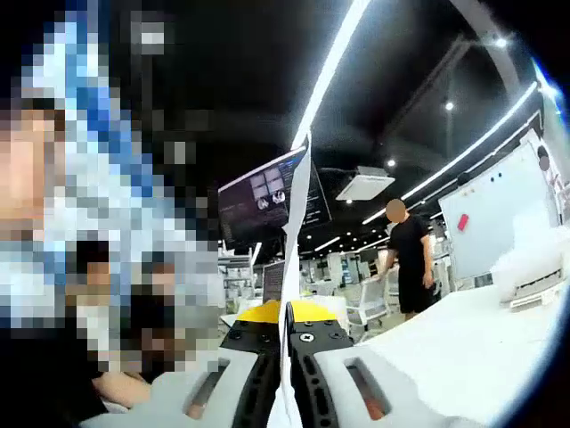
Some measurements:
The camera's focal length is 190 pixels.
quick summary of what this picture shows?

A gripper's-eye view of an office with a thin white sheet upright between the jaws, a person in dark clothes standing near a whiteboard, a screen overhead, and the left side partly pixelated.

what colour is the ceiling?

black

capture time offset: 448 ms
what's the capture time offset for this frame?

448 ms

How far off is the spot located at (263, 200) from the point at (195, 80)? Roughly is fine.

1815 millimetres

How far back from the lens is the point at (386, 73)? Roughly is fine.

1470 millimetres

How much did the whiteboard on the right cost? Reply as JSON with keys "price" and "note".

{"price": null, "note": "can't tell the price from the photo"}

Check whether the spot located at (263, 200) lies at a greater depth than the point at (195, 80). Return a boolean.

False

